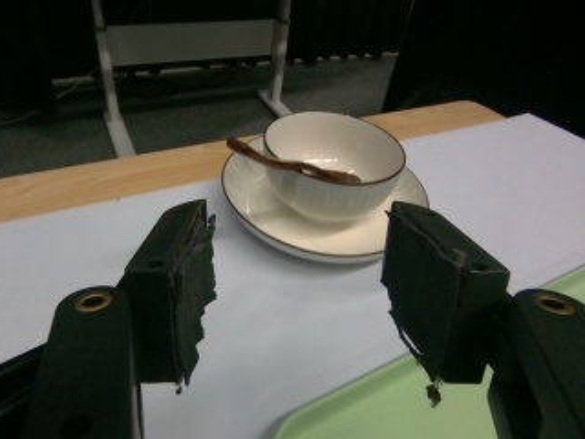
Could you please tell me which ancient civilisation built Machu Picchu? Machu Picchu was built by the Inca civilisation.
How far back from the lens is pixel (403,107)? Report lengths in cm. Roughly is fine. Tell me briefly. Approximately 161 centimetres.
From this vantage point, how far off is pixel (512,337)? Report lengths in cm. Roughly is fine. Answer in a sentence. That's 7 centimetres.
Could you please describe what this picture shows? A dark two-fingered gripper is open in front of a table with a white surface, where a cream bowl and a brown spoon rest on a plate, with part of a green tray nearby.
which is deeper pixel (518,361) or pixel (265,256)
Tell me briefly. Pixel (265,256), I'd say.
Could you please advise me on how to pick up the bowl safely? Grip the rim gently, keeping it level.
How much greater is the camera distance to the white saucer @ (304,235) than to the brown spoon @ (289,165)? Report lengths in cm. Roughly is fine. Answer in a sentence. I'd say 5 centimetres.
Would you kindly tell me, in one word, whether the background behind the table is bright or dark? Dark
